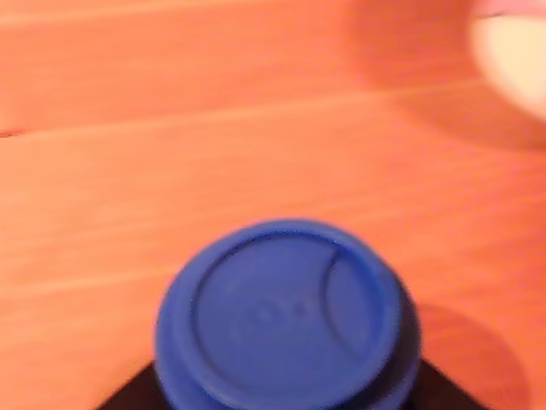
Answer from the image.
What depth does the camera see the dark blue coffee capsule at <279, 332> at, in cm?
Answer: 9.5 centimetres.
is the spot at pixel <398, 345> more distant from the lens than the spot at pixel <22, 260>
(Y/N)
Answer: N.
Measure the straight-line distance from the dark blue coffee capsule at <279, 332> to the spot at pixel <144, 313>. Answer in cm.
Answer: 5.7 centimetres.
